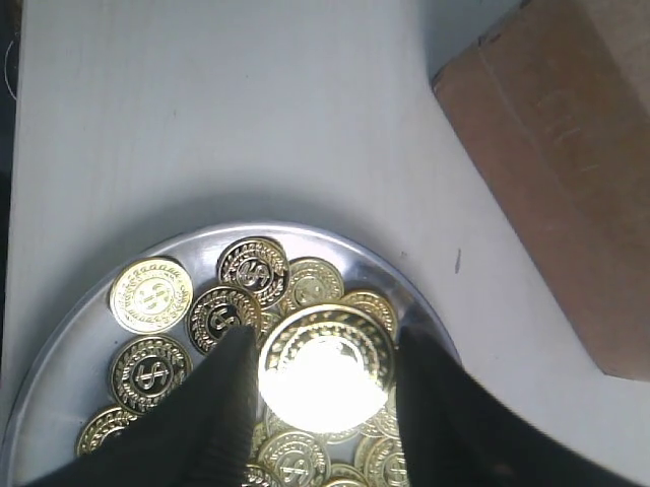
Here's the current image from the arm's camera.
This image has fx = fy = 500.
closest to cam between the spot at column 301, row 360 and the spot at column 415, row 58? spot at column 301, row 360
Say the depth of the spot at column 452, row 106. In cm, please. Number only. 27.1
For the spot at column 417, row 101 and the spot at column 79, row 163, whose distance to the camera is larger? spot at column 417, row 101
